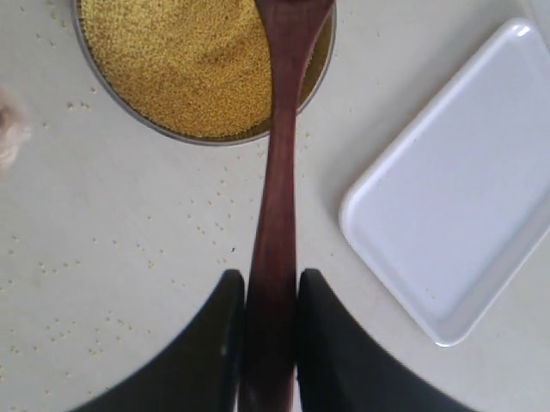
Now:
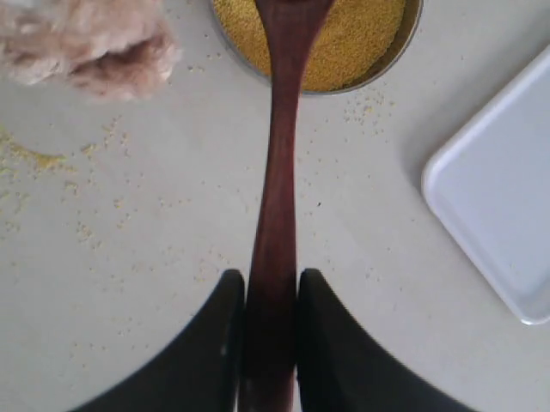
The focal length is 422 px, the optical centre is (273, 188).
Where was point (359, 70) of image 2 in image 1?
[268, 110]
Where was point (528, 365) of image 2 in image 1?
[446, 382]
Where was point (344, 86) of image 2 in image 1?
[252, 128]
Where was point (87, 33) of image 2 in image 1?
out of view
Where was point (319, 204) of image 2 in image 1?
[233, 250]
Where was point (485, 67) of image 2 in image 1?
[397, 93]
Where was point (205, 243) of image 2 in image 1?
[101, 309]
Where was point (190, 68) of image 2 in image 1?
[70, 105]
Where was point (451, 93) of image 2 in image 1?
[366, 122]
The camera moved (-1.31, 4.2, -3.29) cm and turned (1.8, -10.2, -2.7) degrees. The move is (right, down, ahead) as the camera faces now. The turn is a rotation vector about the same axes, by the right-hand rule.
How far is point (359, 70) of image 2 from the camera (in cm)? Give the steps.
Match in image 1: (268, 110)
Lens distortion: small
Without the rotation = (268, 110) rotated by (-1.8, 10.2, 2.7) degrees = (347, 124)
Disparity in y = 124 - 70 = 54 px
Pixels from centre = 124 - 188 = -64 px
Depth = (focal length × move down - pixels from centre × move ahead) / disparity = (422 × 4.2 - (-64) × (-3.29)) / 54 = (1772.4 - 210.56) / 54 = 1561.84 / 54 = 28.9 cm
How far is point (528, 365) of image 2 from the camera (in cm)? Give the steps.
Match in image 1: (446, 382)
Lens distortion: small
Without the rotation = (446, 382) rotated by (-1.8, 10.2, 2.7) degrees = (534, 429)
Disparity in y = 429 - 365 = 64 px
Pixels from centre = 429 - 188 = 241 px
Depth = (focal length × move down - pixels from centre × move ahead) / disparity = (422 × 4.2 - 241 × (-3.29)) / 64 = (1772.4 - (-792.89)) / 64 = 2565.29 / 64 = 40.1 cm
